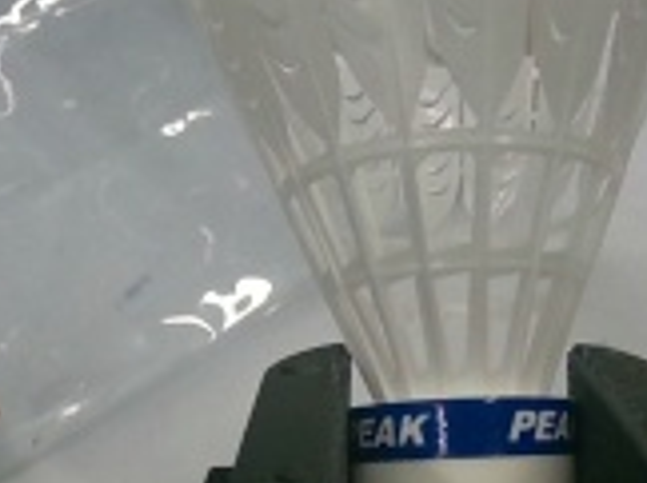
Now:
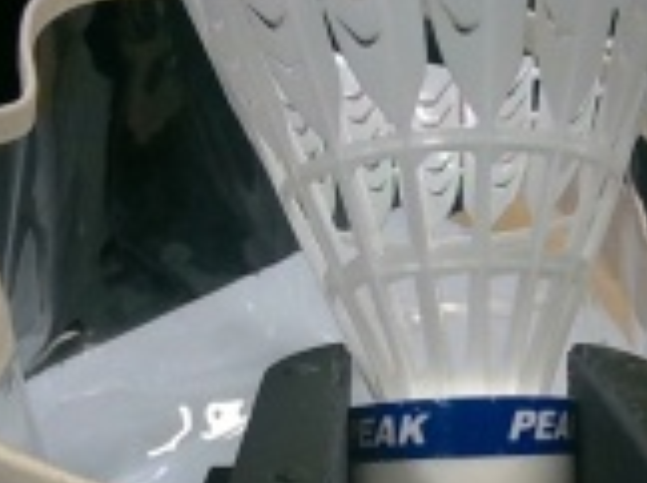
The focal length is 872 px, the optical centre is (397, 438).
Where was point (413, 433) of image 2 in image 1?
moved
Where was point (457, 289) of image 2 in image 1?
moved
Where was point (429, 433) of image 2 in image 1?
moved
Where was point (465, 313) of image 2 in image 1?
moved
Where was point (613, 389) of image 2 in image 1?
on the gripper
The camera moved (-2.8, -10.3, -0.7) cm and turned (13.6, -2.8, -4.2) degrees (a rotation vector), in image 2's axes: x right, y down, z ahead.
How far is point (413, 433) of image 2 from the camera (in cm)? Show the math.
In image 1: it moved, so can't triangulate
Depth ~ 9.6 cm
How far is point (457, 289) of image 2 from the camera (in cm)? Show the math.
In image 1: it moved, so can't triangulate
Depth ~ 10.1 cm
